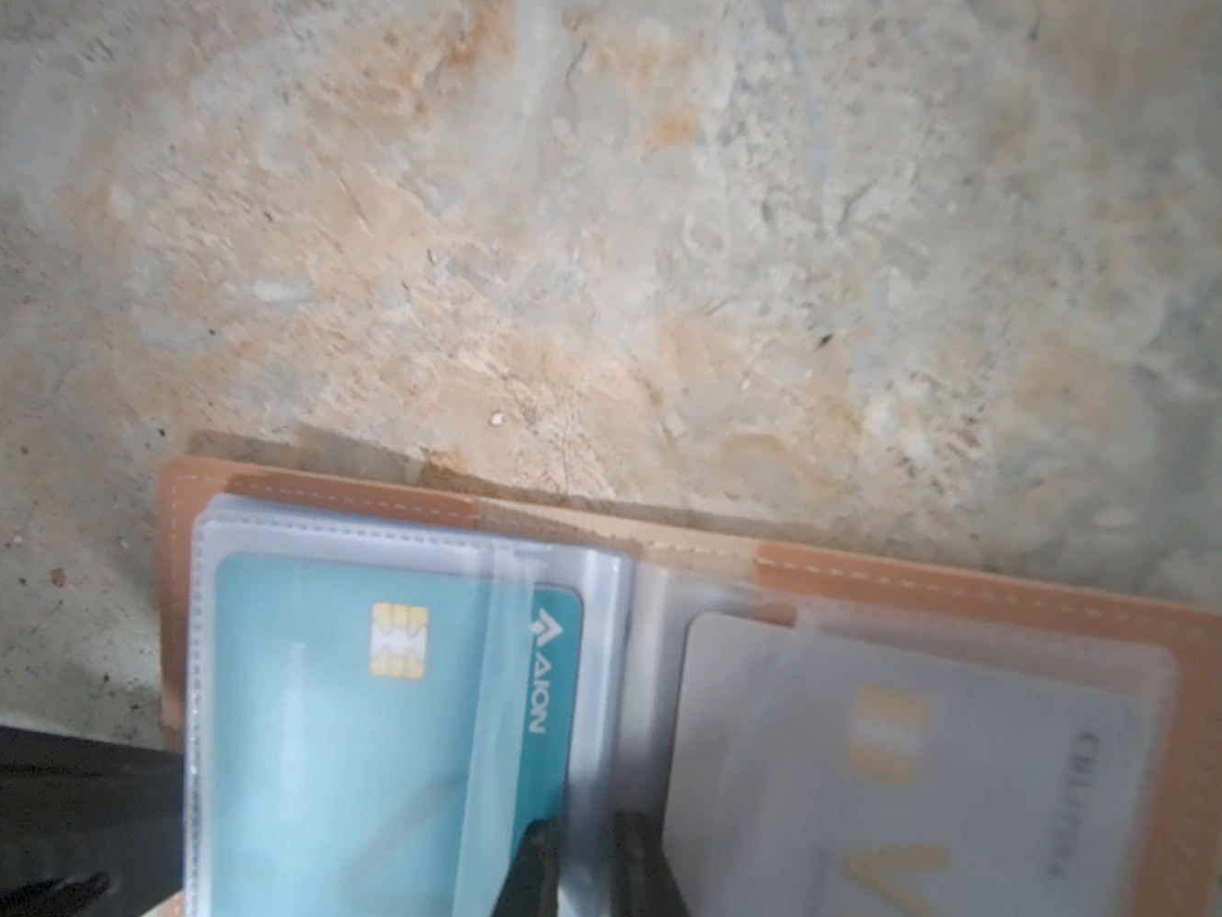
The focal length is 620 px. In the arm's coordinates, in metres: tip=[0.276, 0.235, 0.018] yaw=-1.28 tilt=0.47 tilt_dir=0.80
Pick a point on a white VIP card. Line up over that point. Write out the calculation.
White VIP card: at (905, 800)
Where the gripper would land: (597, 833)
Gap right in the picture ≈ 0.046 m
Gap up in the picture ≈ 0.009 m
Picture right, in the arm's axes = (cos(yaw), sin(yaw)) = (cos(-1.28), sin(-1.28)) = (0.287, -0.958)
Picture up, in the arm's axes = (-sin(yaw), cos(yaw)) = (0.958, 0.287)
Move = gap right × picture right + gap up × picture up = 0.046 × (0.287, -0.958) + 0.009 × (0.958, 0.287) = (0.022, -0.041) m
Target = tip + move = (0.276, 0.235) + (0.022, -0.041) = (0.298, 0.194) m
Distance to move = √(0.022² + (-0.041)²) = 0.047 m
Lined up already (within 0.02 m)? 0.047 ≥ 0.02, so no
